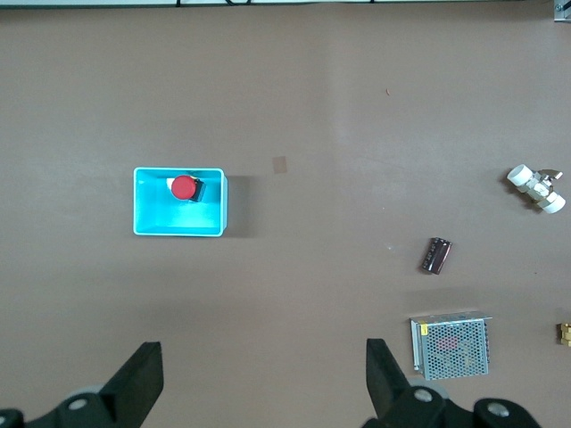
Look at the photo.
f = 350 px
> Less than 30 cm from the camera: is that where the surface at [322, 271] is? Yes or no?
no
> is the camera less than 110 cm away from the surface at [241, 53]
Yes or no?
yes
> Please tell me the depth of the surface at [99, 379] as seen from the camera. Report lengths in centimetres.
roughly 62.9 cm
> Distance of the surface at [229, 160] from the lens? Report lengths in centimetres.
roughly 61.6 cm
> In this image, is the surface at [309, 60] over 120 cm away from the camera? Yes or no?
no
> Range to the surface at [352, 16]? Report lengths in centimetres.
roughly 60.6 cm
